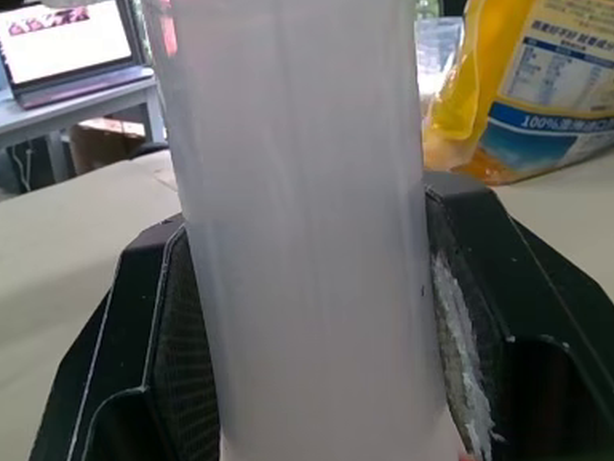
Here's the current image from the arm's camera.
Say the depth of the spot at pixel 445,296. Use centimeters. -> 8.0 centimeters
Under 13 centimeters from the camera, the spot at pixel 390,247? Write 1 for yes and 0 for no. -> 1
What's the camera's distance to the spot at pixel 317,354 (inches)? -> 3.1 inches
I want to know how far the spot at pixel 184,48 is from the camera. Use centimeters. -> 7.3 centimeters
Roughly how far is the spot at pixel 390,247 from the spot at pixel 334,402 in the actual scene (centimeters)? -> 2.1 centimeters
